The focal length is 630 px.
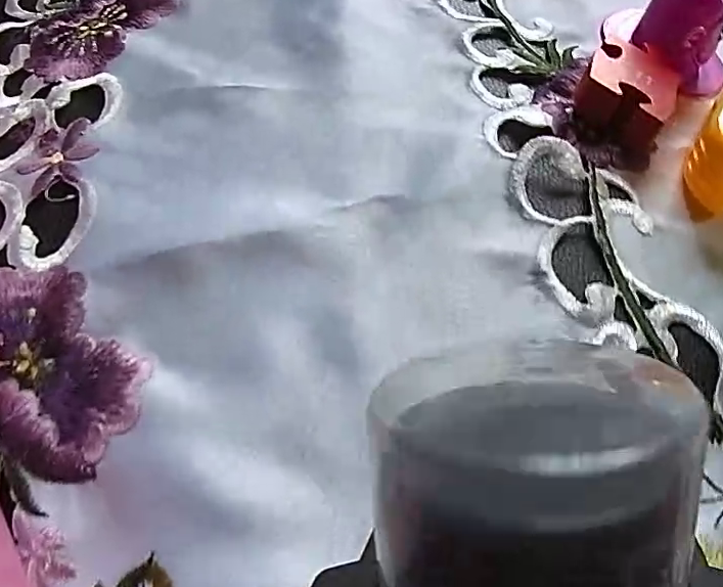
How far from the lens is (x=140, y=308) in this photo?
0.150 m

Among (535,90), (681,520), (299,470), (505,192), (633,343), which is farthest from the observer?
(535,90)

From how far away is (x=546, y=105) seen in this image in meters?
0.197

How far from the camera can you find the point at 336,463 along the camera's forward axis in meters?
0.133

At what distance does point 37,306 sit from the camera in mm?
147

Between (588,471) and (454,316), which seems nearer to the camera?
(588,471)

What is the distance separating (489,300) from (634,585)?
0.104 meters

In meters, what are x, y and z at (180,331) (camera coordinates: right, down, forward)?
(-0.044, 0.008, 0.148)

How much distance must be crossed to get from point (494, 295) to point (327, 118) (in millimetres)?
76

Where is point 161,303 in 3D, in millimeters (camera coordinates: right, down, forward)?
(-50, 2, 151)

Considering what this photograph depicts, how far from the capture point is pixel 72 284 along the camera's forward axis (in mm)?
152

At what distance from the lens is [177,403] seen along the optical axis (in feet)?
0.453

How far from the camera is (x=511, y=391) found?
0.076m

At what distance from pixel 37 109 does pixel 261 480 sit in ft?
0.472

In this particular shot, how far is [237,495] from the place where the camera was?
12.8cm

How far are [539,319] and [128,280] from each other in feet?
0.348

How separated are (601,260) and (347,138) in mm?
82

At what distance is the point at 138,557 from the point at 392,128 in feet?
0.446

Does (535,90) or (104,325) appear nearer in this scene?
(104,325)

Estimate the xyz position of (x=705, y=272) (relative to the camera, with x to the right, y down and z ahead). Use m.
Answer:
(0.102, -0.008, 0.168)

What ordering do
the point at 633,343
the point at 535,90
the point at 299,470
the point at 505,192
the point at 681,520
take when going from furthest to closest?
the point at 535,90, the point at 505,192, the point at 633,343, the point at 299,470, the point at 681,520

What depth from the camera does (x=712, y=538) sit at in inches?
4.87

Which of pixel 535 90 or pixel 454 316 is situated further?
pixel 535 90
